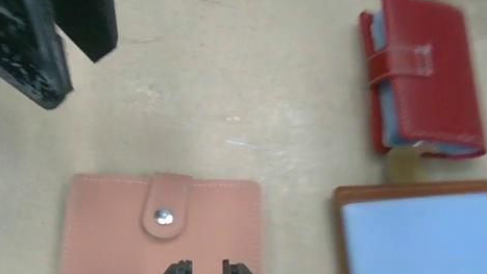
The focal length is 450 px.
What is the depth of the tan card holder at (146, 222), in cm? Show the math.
Real size ≈ 10.5 cm
Edge pixels: (62, 240), (260, 248)
Size in pixels = √((260 − 62)² + (248 − 240)²) = 198 px
Depth = focal length × real size / size in pixels = 450 × 10.5 / 198 = 23.9 cm
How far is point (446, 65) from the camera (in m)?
0.29
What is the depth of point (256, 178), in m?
0.28
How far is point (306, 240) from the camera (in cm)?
27.6
